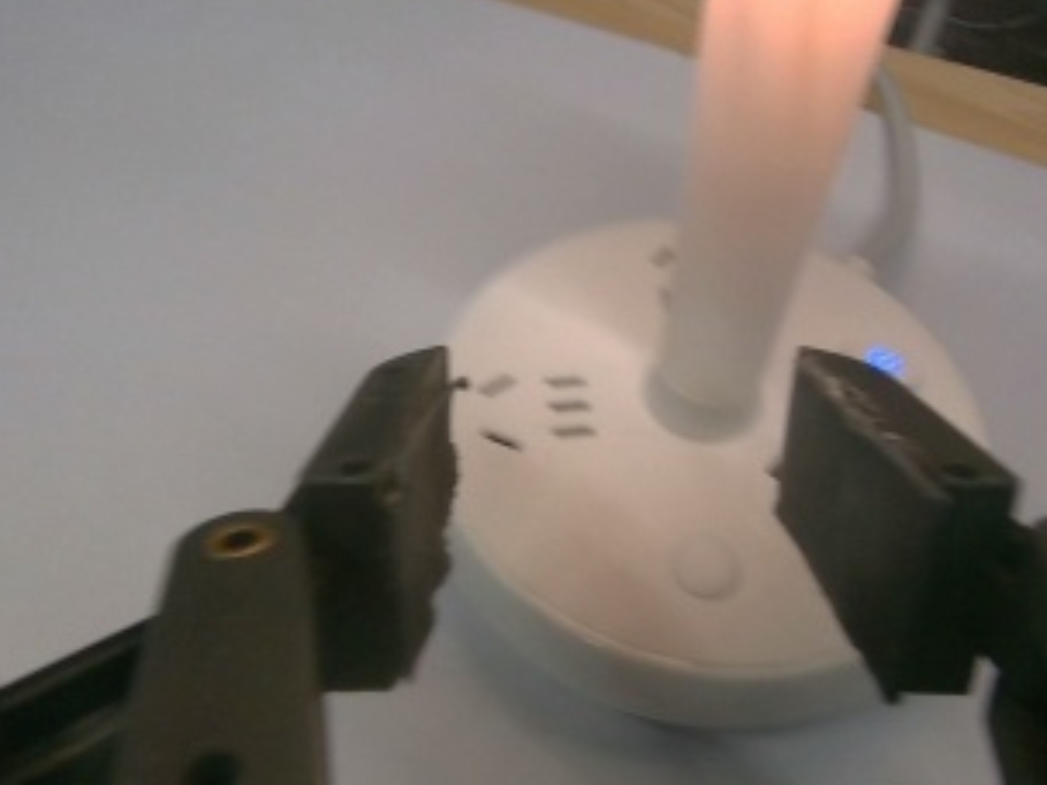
1. In the real world, how wide is the round button at <710, 568>? A rough figure will do.
1 centimetre
2. For this image, determine the depth of the round button at <710, 568>.
(1) 8 centimetres (2) 5 centimetres (3) 3 centimetres (4) 13 centimetres
(4) 13 centimetres
3. What's the camera depth reading for the stem at <755, 216>?
(1) 16 centimetres (2) 6 centimetres (3) 8 centimetres (4) 11 centimetres
(4) 11 centimetres
